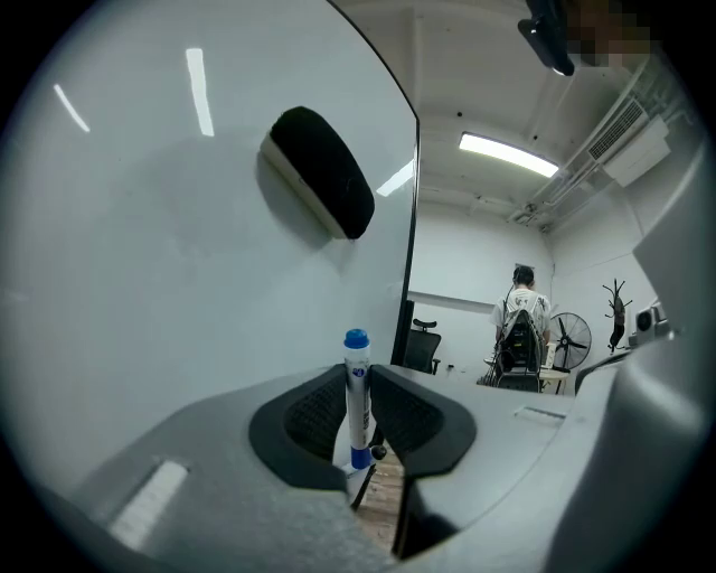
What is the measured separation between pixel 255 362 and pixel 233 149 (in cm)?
16.3

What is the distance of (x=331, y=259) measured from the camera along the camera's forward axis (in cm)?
17.6

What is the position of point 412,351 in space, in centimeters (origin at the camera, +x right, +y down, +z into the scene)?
(78.4, 94.3, 222.2)

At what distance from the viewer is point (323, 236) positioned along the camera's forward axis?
16.4 cm

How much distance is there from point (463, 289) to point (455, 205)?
153.9 centimetres

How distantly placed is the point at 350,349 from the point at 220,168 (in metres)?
0.15

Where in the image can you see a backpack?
[520, 325]

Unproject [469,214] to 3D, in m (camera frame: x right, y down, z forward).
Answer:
(2.040, -1.290, 2.589)

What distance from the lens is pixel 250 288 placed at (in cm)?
11.2

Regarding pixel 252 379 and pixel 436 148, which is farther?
pixel 436 148

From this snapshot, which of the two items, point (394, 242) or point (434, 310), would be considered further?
point (434, 310)

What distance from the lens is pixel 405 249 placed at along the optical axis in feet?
1.09

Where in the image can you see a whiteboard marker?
[356,396]

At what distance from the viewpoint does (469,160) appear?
1.86 m

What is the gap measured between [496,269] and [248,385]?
133.06 inches

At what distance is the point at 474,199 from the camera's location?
2268mm

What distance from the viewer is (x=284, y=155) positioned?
9.7cm

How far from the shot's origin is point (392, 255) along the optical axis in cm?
28.7

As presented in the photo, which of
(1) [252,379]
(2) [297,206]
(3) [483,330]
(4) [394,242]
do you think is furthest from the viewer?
(3) [483,330]

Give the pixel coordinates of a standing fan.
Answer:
[571, 336]
